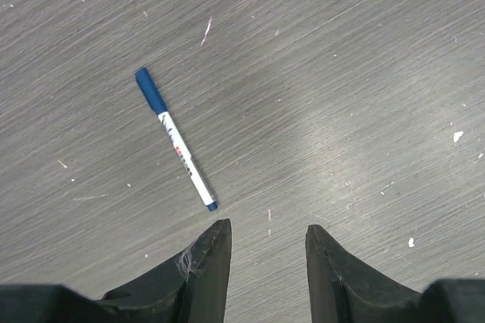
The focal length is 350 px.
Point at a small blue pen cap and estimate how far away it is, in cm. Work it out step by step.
Position in the image: (145, 80)
Opposite edges: (139, 69), (160, 112)
Size in the image = sqrt((160 - 139)^2 + (112 - 69)^2) = 48 px
Physical size: about 4.0 cm
Depth = focal length * physical size / size in the image = 350 * 4.0 / 48 = 29.2 cm
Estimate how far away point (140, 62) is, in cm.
31.2
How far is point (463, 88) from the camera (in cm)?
30.3
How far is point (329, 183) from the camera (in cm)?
32.6
